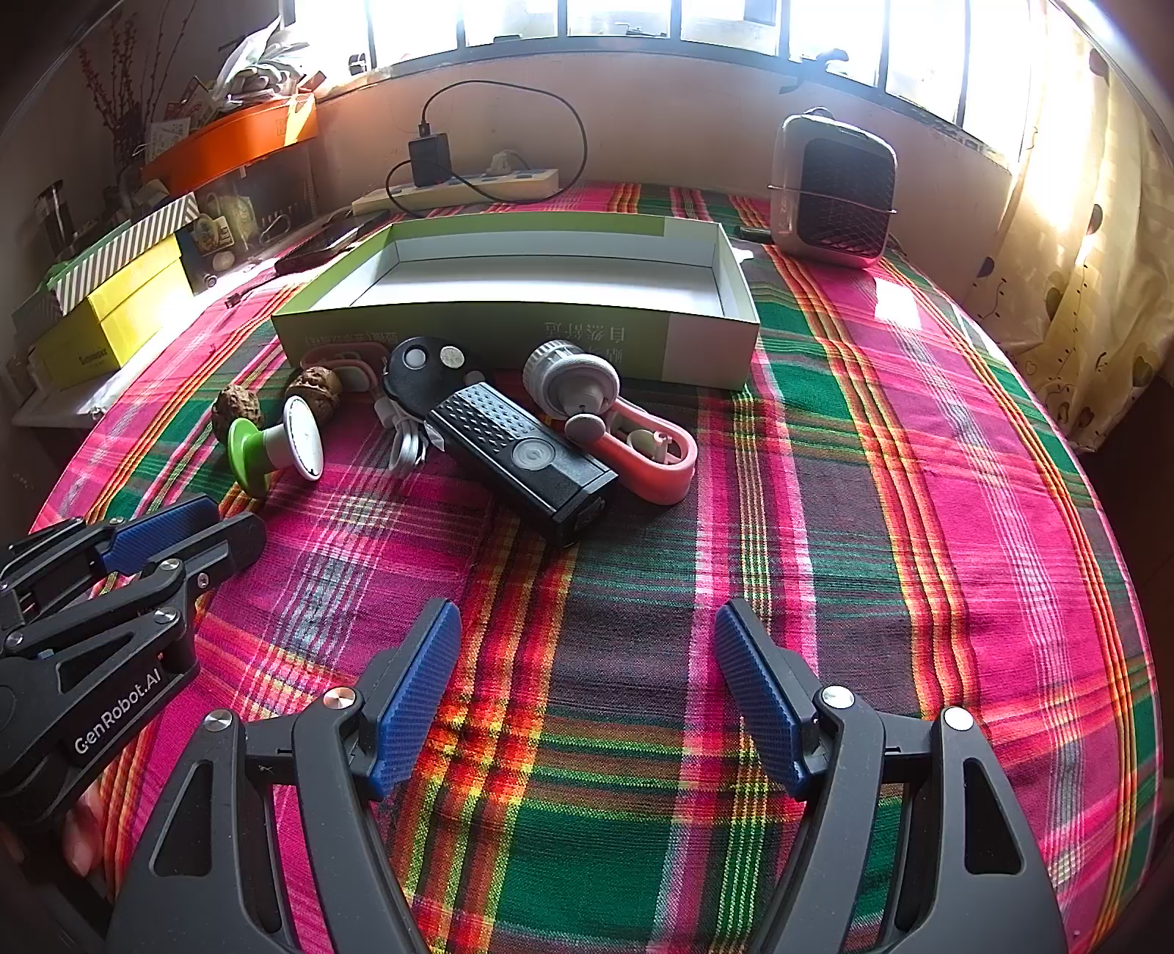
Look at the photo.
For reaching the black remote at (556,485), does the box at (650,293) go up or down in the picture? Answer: down
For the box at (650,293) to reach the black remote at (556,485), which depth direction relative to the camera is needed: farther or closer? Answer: closer
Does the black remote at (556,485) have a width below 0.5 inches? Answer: nope
